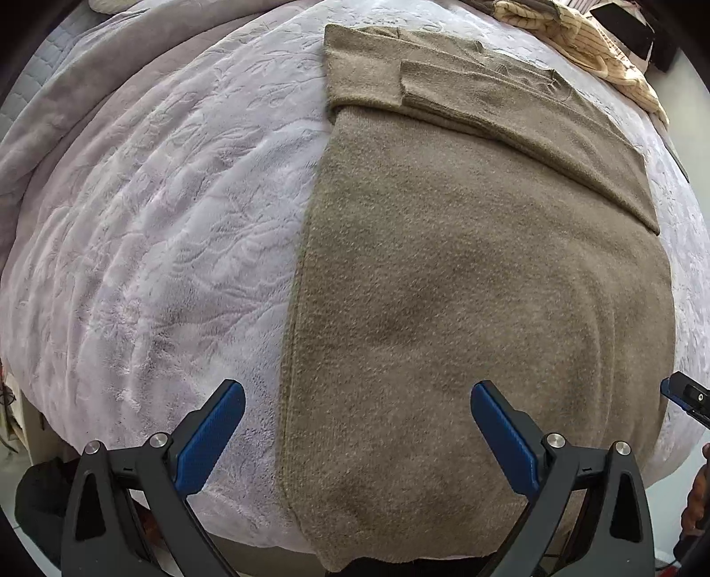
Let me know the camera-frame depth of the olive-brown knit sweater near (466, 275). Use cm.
15.8 cm
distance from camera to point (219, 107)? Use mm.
184 mm
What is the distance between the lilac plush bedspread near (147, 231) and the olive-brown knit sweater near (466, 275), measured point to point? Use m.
0.229 m
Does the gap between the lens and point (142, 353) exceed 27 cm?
nope
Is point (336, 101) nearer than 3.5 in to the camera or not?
nope
